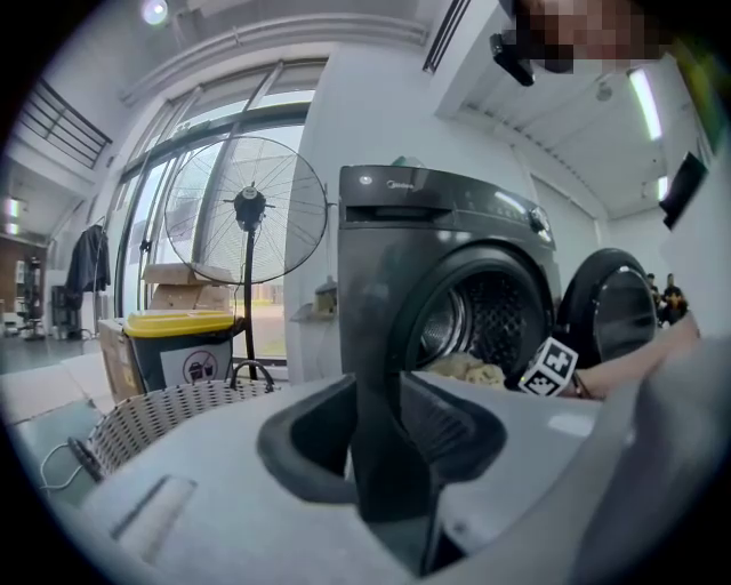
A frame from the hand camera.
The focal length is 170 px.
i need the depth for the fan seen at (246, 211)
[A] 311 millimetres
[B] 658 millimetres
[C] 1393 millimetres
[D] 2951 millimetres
[B] 658 millimetres
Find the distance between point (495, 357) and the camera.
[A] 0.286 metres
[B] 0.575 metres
[B] 0.575 metres
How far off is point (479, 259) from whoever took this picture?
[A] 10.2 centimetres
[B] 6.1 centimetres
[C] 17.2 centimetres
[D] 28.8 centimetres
[D] 28.8 centimetres
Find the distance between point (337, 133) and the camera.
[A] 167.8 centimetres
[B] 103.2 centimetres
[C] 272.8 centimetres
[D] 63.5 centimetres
[B] 103.2 centimetres
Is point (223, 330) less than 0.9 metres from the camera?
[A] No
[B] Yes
[B] Yes
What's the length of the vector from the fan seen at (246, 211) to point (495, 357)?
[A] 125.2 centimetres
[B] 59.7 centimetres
[A] 125.2 centimetres
